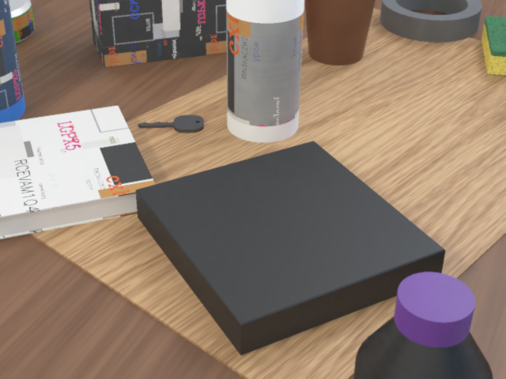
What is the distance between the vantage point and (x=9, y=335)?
49.1 cm

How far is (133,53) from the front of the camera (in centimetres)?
79.9

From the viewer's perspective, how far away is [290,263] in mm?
508

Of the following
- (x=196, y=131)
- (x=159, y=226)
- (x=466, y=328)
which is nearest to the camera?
(x=466, y=328)

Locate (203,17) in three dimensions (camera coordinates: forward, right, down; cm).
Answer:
(80.2, -4.8, -16.6)

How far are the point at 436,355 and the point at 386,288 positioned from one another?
18.9cm

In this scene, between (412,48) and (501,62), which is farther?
(412,48)

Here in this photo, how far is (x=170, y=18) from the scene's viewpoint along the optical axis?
0.79 metres

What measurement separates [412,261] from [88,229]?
0.22 metres

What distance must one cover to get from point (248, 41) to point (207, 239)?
0.594 feet

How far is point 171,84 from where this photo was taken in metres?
0.77

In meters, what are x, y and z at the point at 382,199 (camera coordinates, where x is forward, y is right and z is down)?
(0.568, 0.088, 0.007)

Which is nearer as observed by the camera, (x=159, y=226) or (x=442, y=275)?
(x=442, y=275)

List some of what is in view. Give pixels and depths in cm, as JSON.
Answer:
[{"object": "key", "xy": [179, 124], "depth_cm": 69.7}]

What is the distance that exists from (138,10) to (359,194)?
1.056 ft

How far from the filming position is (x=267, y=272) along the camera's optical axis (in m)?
0.50

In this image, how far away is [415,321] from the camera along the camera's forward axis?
1.043ft

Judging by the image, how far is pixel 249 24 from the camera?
2.053ft
